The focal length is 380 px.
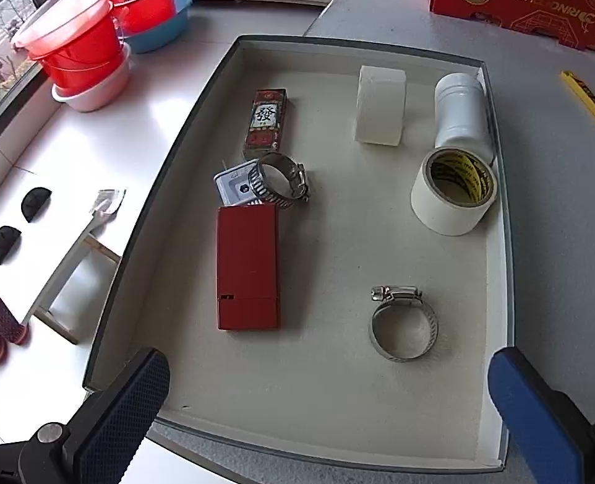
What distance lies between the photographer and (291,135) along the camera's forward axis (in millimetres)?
267

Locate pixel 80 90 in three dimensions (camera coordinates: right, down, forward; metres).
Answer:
(-0.749, -0.508, 1.069)

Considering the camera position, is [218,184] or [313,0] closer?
[218,184]

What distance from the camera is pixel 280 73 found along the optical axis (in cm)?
30.4

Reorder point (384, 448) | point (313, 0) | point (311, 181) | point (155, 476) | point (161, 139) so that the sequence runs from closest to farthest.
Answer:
point (384, 448) < point (311, 181) < point (155, 476) < point (161, 139) < point (313, 0)

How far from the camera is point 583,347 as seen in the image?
7.10 inches

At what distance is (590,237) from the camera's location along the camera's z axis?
0.213 meters

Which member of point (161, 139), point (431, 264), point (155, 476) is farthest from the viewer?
point (161, 139)

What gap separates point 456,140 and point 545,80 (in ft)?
0.647

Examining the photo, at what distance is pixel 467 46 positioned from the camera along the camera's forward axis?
322 millimetres

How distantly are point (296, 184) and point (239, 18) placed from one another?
1415 millimetres

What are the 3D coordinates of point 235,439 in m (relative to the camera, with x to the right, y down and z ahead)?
(-0.030, 0.090, 0.156)

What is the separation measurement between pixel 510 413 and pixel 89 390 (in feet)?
0.607

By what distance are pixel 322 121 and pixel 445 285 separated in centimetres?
14.7

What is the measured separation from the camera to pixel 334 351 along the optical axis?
19.5 centimetres

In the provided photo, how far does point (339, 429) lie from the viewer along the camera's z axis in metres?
0.176

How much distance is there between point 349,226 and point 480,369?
11.4 centimetres

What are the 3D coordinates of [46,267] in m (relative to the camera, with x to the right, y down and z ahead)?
(-0.518, 0.050, 0.657)

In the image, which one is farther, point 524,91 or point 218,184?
point 524,91

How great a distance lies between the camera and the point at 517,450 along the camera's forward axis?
0.160 meters

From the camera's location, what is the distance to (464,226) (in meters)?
0.210

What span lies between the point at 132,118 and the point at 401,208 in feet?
3.726

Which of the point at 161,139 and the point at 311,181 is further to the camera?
the point at 161,139
